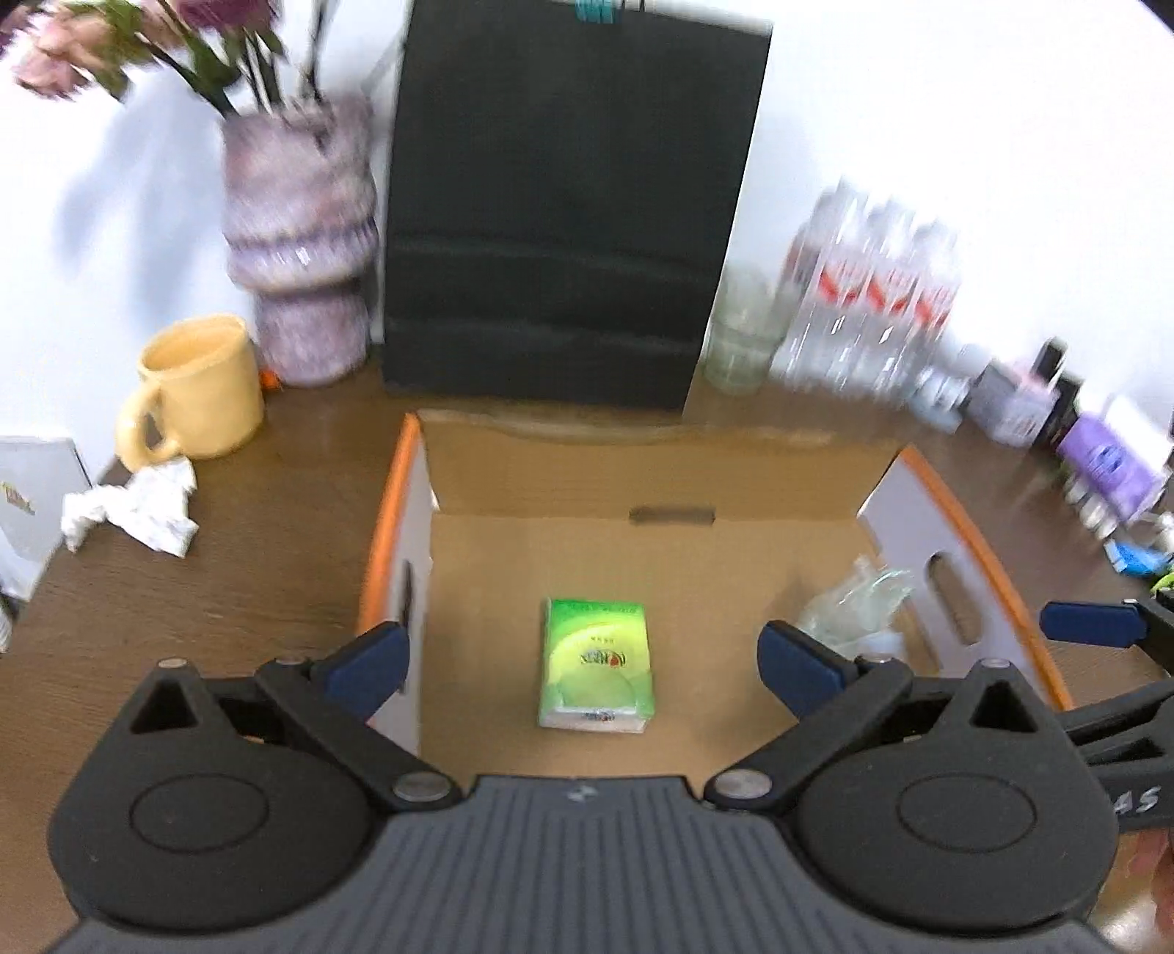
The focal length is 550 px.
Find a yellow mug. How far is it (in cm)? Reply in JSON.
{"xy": [199, 387], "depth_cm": 31.0}
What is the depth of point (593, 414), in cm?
45.3
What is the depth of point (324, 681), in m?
0.097
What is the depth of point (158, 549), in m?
0.269
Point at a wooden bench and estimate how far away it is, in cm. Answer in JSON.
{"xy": [220, 585], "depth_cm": 26.7}
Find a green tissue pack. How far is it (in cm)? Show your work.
Position in the image: (596, 663)
Opposite edges: (542, 663), (652, 669)
Size in the image = √((652 − 542)² + (669 − 663)²) = 110 px
Real size ≈ 5.2 cm
Depth = focal length × real size / size in the image = 550 × 5.2 / 110 = 26.0 cm
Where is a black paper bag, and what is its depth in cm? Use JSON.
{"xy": [573, 205], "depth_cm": 35.5}
